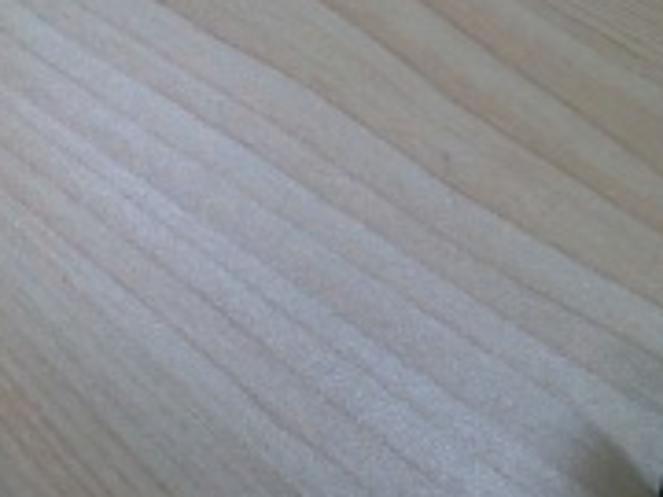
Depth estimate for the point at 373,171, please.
12.2 cm.
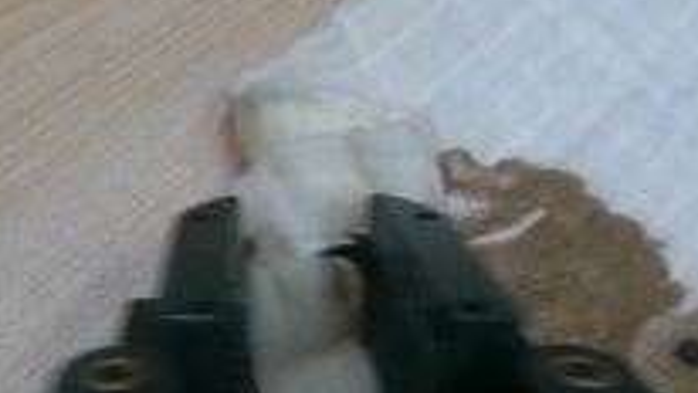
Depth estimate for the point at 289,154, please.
11.3 cm.
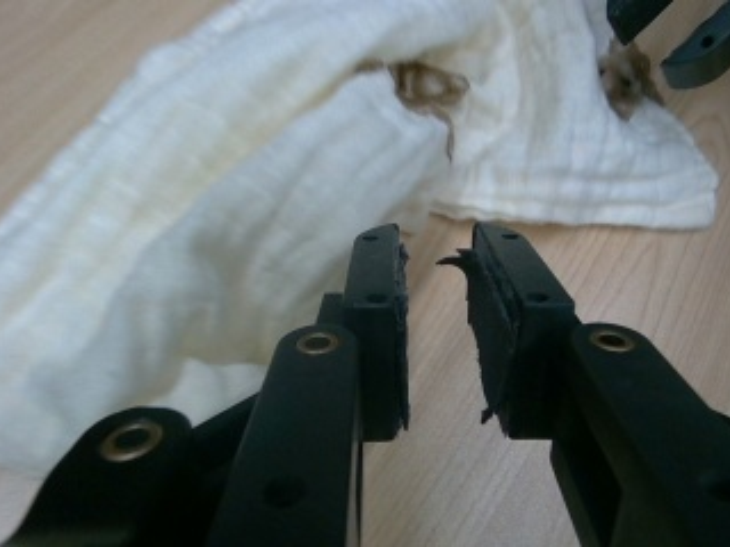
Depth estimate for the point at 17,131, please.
16.5 cm.
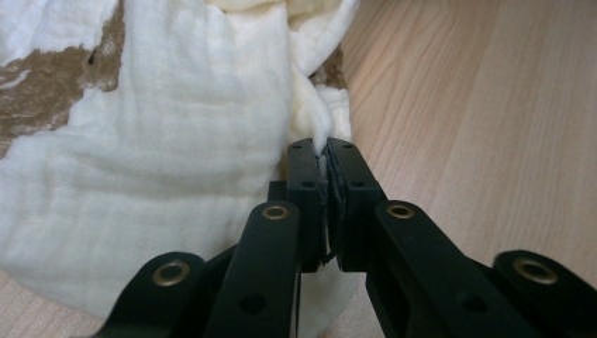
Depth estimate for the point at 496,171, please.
13.3 cm.
